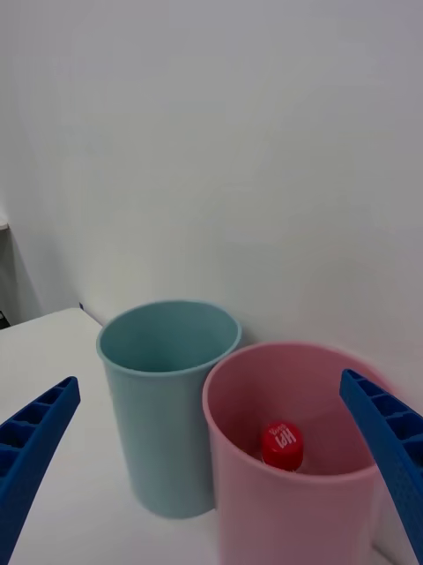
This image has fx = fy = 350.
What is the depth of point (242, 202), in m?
0.394
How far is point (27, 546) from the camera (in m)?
0.396
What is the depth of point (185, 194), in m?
0.469
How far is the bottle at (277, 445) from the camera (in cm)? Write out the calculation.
True size ≈ 4.2 cm
Endpoints: (262, 444), (303, 448)
Apparent size = √((303 − 262)² + (448 − 444)²) = 41 px
Distance = focal length × true size / apparent size = 350 × 4.2 / 41 = 35.9 cm
